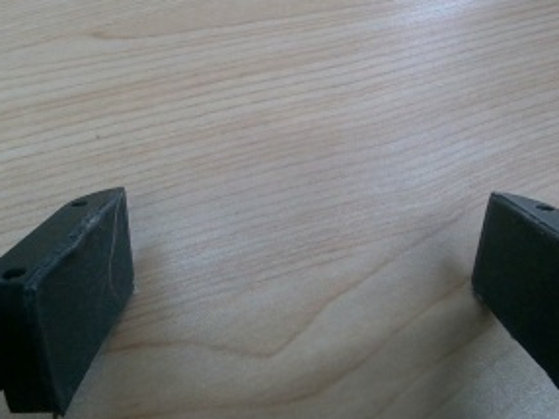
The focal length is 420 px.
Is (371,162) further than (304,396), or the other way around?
(371,162)

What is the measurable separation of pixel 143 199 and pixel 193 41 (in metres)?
0.056

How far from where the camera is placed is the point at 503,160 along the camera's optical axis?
11.7 cm

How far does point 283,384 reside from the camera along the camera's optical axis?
92 mm

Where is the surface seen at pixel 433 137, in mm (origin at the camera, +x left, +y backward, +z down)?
(-43, -120, -20)

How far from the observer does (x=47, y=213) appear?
0.106m

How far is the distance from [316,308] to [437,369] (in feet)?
0.095

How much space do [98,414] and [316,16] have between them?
128 millimetres

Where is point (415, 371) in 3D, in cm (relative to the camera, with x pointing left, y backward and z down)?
(-3.0, -9.4, 3.5)

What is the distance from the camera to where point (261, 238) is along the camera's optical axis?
105 mm

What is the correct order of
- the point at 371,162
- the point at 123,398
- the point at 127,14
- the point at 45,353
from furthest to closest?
1. the point at 127,14
2. the point at 371,162
3. the point at 123,398
4. the point at 45,353

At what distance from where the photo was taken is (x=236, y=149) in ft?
0.381

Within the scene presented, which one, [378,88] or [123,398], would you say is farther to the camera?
[378,88]

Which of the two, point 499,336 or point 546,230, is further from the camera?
point 499,336

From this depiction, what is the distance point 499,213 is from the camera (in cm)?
8.1

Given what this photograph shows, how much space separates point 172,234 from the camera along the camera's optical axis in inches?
4.14

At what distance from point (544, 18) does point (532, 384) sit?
0.117 m

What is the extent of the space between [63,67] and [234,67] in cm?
5.3

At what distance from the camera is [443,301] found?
0.100m

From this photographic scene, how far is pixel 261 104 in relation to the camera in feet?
0.403

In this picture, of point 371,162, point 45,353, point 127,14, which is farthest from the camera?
point 127,14

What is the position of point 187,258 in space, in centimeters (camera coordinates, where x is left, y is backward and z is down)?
(2.2, -10.3, 1.2)

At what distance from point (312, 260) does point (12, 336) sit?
2.52 inches
